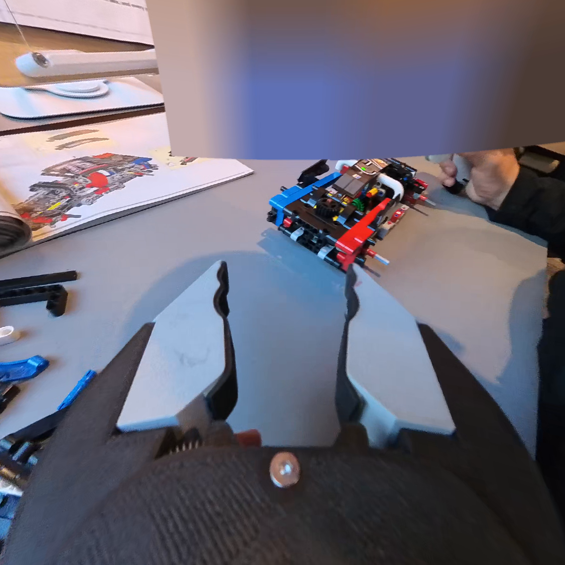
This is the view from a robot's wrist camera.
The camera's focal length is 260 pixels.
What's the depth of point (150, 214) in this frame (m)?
0.267 metres
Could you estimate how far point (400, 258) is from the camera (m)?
0.283 metres
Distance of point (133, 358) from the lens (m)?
0.078 metres
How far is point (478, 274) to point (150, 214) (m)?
0.359 metres
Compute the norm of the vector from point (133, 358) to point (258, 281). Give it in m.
0.158 metres
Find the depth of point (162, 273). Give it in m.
0.221 metres
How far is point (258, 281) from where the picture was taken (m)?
0.232 metres
